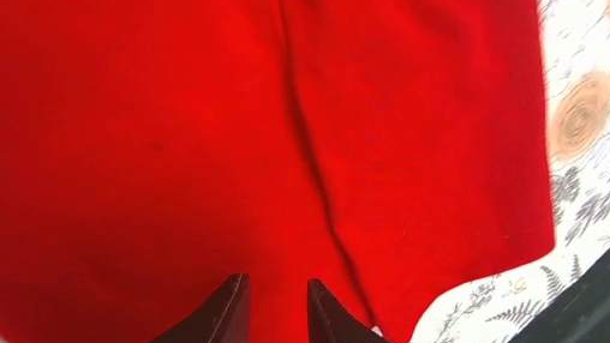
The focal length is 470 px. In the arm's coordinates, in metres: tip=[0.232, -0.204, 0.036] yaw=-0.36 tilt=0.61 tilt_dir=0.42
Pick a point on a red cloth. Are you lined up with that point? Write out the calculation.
Red cloth: at (145, 118)
Where the gripper would land if lowered straight down: (243, 251)
Gap right in the image ≈ -0.029 m
Gap up in the image ≈ 0.051 m
Image right, in the arm's axes = (cos(yaw), sin(yaw)) = (cos(-0.36), sin(-0.36)) = (0.936, -0.352)
Image up, in the arm's axes = (-sin(yaw), cos(yaw)) = (0.352, 0.936)
Move = gap right × image right + gap up × image up = -0.029 × (0.936, -0.352) + 0.051 × (0.352, 0.936) = (-0.009, 0.058) m
Target = tip + move = (0.232, -0.204) + (-0.009, 0.058) = (0.223, -0.146) m
Length of the move = √((-0.009)² + 0.058²) = 0.059 m
Lined up (within 0.02 m)? 0.059 ≥ 0.02, so no
